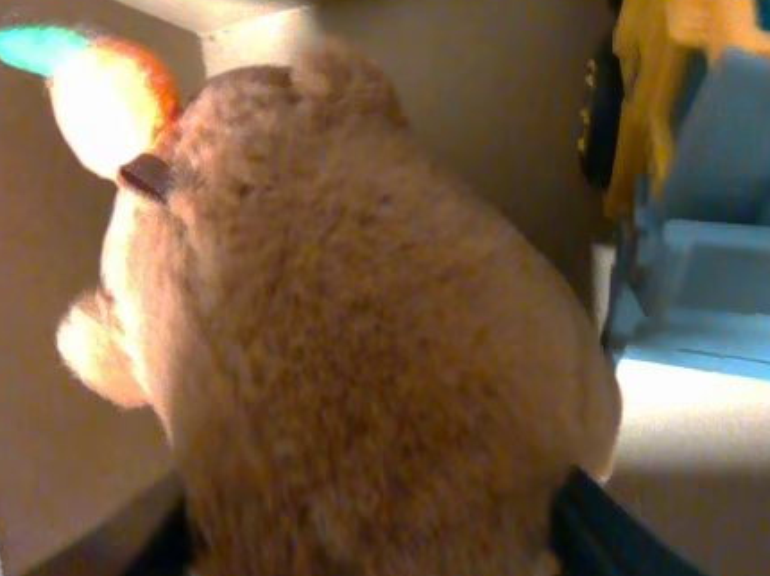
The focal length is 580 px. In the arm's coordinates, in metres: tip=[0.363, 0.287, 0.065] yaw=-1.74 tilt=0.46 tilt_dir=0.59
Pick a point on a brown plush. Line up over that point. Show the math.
Brown plush: pixel (341, 328)
Spot straight below the gripper: (376, 477)
Error right in the image: about 0.002 m
Error up in the image: about 0.029 m
Image right, in the arm's axes = (cos(yaw), sin(yaw)) = (cos(-1.74), sin(-1.74)) = (-0.168, -0.986)
Image up, in the arm's axes = (-sin(yaw), cos(yaw)) = (0.986, -0.168)
Move = error right * image right + error up * image up = 0.002 * (-0.168, -0.986) + 0.029 * (0.986, -0.168) = (0.028, -0.007) m
Target = tip + move = (0.363, 0.287) + (0.028, -0.007) = (0.391, 0.280) m
Distance to move = sqrt(0.028^2 + (-0.007)^2) = 0.029 m
Already lined up (within 0.02 m)? 0.029 >= 0.02, so no
